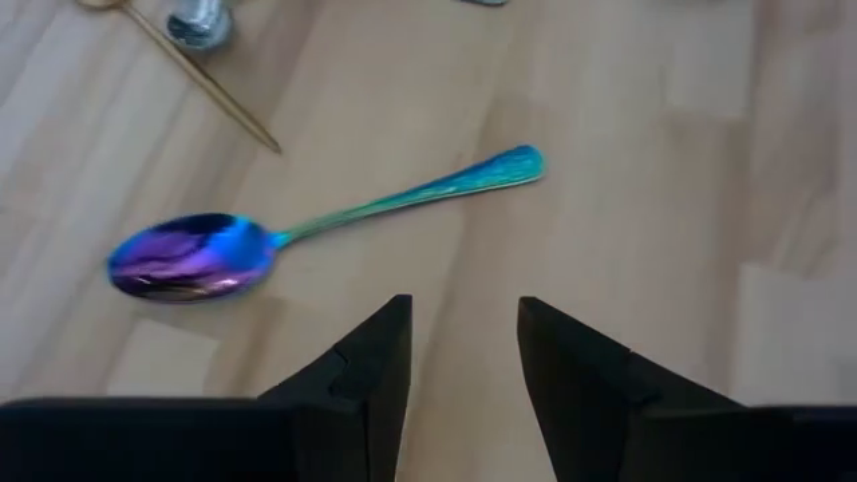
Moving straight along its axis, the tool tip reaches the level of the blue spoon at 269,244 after 3.6 inches.
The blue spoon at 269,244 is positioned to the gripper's left.
